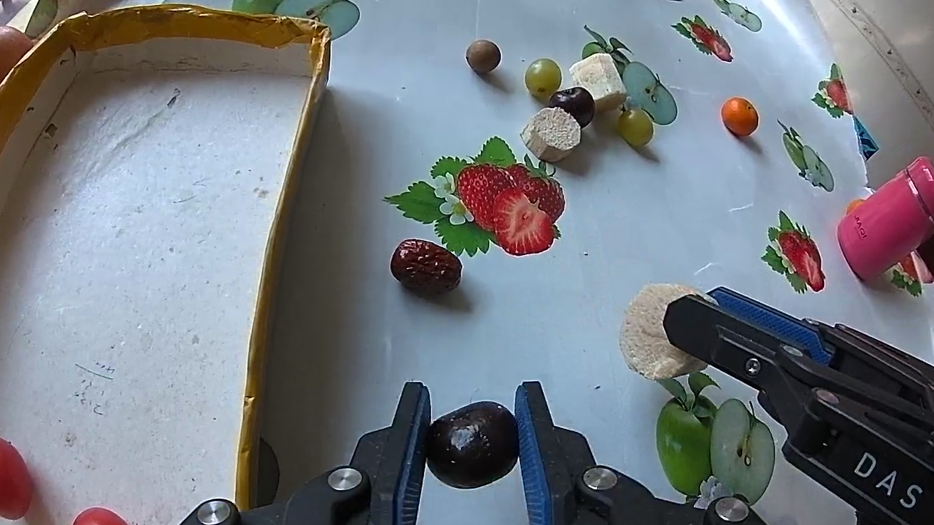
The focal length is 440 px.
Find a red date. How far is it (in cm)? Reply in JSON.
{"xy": [424, 265], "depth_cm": 17.6}
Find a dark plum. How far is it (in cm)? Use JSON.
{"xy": [472, 444], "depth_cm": 10.7}
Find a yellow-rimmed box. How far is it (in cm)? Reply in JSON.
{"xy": [281, 213], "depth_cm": 14.1}
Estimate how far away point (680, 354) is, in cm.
15.2
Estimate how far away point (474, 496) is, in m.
0.156
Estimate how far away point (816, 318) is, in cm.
25.5
